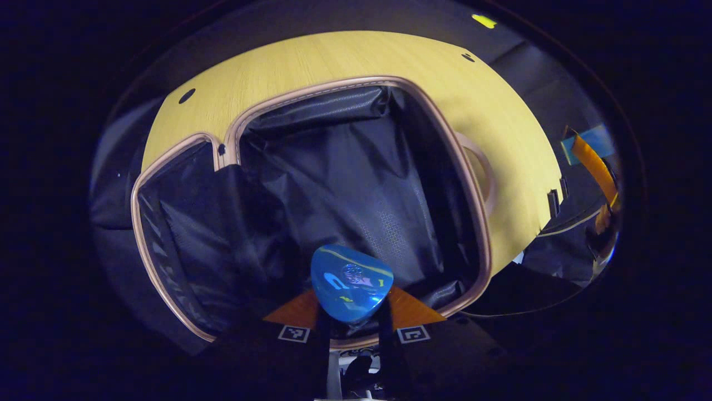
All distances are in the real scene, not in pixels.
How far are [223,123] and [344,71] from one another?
253mm

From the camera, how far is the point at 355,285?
3.36 inches

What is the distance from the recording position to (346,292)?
0.083 m

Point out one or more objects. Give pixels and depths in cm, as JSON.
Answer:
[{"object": "open black-lined suitcase", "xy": [356, 184], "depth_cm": 22.8}, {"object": "blue-capped bottle", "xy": [351, 289], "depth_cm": 8.4}]

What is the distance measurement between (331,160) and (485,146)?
1.039 feet

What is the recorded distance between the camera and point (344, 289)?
0.084 m

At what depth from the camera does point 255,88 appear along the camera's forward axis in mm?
233

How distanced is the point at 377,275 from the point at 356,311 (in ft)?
0.087

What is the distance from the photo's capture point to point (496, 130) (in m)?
0.288

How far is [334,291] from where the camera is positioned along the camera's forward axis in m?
0.084

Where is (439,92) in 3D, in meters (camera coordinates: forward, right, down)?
(0.274, 0.175, -0.265)

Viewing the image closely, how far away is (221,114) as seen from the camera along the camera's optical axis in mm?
227

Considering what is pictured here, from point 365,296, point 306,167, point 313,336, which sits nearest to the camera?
point 313,336

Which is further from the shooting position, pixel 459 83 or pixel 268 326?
pixel 459 83

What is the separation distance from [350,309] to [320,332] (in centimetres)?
2.3

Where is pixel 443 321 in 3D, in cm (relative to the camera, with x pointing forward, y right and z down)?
(6.5, 4.6, 7.0)

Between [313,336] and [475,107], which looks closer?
[313,336]

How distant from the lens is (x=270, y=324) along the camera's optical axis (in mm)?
60
